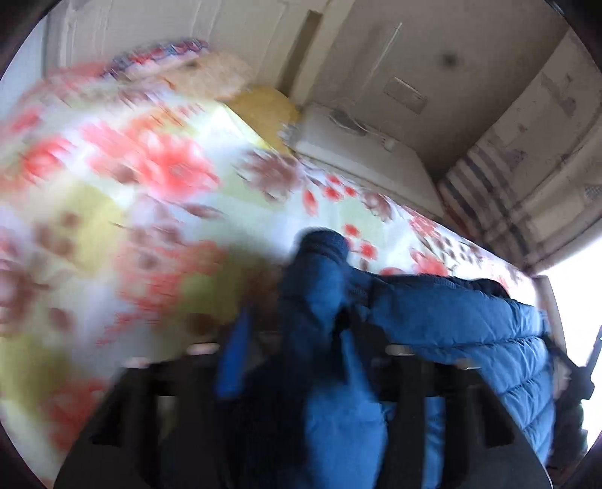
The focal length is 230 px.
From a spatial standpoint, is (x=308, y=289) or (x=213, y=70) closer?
(x=308, y=289)

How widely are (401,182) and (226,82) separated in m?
0.623

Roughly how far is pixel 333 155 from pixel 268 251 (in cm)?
50.2

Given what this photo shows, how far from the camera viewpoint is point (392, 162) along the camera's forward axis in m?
0.715

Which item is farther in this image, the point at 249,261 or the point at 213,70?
the point at 213,70

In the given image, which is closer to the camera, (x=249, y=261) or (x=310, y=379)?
(x=310, y=379)

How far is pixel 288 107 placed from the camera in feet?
2.255

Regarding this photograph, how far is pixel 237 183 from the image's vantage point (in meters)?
0.210

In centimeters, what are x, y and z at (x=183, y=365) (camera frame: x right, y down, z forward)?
(-4.4, 4.3, 6.9)

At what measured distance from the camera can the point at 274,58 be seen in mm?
630

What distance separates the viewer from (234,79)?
1.878 ft

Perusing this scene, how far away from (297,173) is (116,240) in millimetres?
192

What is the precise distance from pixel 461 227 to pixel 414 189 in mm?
272

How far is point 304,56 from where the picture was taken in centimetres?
61.5

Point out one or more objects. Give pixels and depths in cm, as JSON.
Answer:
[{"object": "floral bed", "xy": [113, 211], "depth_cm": 12.7}]

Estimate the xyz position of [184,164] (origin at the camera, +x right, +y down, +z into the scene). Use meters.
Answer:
(-0.108, -0.078, 0.184)

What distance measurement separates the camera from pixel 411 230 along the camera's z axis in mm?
268

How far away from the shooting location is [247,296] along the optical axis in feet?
0.517
